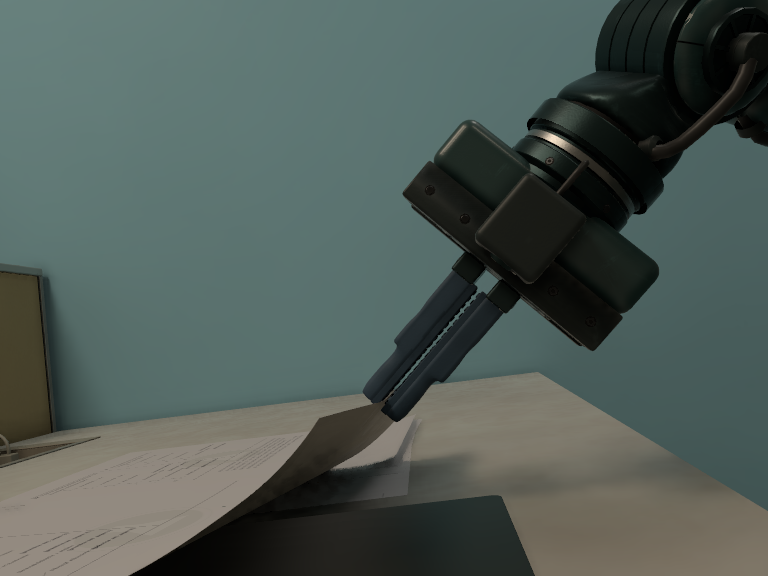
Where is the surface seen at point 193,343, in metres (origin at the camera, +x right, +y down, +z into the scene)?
(-0.315, 0.092, 1.052)

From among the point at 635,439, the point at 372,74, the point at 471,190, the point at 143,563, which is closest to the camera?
the point at 143,563

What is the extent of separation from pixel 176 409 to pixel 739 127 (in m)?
0.940

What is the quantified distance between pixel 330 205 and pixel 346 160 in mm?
78

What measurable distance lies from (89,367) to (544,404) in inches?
31.43

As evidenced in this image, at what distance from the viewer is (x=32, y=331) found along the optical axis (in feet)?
3.415

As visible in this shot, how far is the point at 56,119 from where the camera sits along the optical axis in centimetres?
110.7

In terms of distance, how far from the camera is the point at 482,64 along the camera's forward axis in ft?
3.348

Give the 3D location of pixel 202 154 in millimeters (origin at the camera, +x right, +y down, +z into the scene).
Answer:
(-305, -225, 1070)

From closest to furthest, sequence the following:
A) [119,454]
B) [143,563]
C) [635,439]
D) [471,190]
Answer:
[143,563] → [471,190] → [635,439] → [119,454]

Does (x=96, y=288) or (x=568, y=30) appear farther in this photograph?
(x=96, y=288)

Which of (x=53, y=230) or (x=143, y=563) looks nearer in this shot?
(x=143, y=563)

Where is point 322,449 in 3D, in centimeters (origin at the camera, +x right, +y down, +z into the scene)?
(-2.4, 6.4, 25.3)

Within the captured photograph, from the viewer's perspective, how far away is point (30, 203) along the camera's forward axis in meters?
1.103

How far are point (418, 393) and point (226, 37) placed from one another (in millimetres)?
952

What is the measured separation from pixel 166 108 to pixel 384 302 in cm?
50.0

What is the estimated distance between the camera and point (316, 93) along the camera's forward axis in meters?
1.052

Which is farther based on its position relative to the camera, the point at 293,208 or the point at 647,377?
the point at 293,208

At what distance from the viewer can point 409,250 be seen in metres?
1.017

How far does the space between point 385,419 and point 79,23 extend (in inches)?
41.79

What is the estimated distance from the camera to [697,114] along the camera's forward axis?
28.1cm

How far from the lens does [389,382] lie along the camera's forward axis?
0.995ft

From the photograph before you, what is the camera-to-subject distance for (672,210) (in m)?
0.971
